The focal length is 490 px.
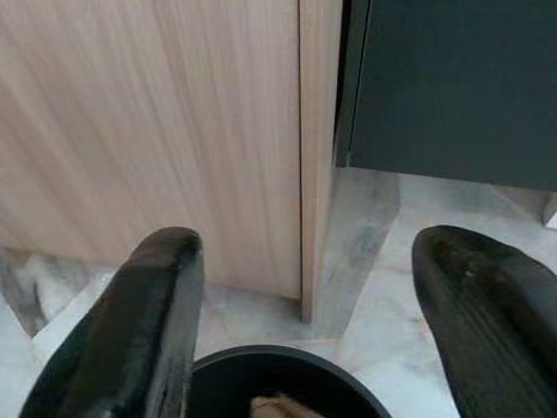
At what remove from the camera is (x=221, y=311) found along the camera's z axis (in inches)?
32.78

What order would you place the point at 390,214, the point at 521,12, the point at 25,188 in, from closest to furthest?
the point at 521,12, the point at 25,188, the point at 390,214

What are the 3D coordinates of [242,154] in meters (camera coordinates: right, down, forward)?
(-0.036, -0.052, 0.462)

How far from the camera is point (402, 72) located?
0.540 metres

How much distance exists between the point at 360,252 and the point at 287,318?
18.1 cm

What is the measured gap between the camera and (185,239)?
89mm

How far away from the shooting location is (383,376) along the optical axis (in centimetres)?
76.6

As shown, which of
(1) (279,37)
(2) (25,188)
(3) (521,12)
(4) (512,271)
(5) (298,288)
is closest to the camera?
(4) (512,271)

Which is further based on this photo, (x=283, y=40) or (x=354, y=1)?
(x=354, y=1)

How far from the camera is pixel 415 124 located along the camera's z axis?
0.603m

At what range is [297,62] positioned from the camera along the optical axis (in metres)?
0.358

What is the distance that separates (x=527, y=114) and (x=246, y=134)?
0.333m

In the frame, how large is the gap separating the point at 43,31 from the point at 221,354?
1.148ft

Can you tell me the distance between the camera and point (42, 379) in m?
0.058

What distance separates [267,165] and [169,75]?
0.129 metres

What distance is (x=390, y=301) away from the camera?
0.831 m

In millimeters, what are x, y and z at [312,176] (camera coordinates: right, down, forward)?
(31, -31, 462)

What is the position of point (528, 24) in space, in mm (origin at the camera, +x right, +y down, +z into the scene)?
(234, -173, 471)

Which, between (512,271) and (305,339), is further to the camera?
(305,339)

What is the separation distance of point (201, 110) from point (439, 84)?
0.918 feet

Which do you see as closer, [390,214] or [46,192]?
[46,192]

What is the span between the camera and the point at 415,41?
19.87 inches

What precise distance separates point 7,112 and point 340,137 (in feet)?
1.297
